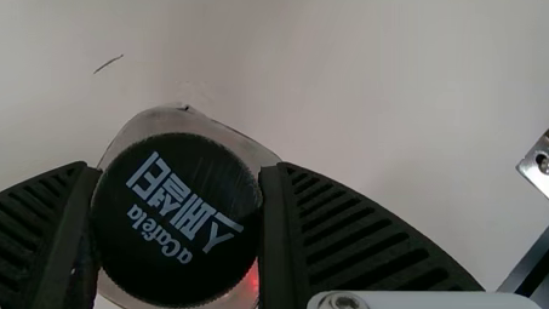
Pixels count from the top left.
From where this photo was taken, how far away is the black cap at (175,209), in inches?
4.1 in
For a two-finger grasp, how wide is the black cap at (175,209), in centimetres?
3.8 cm
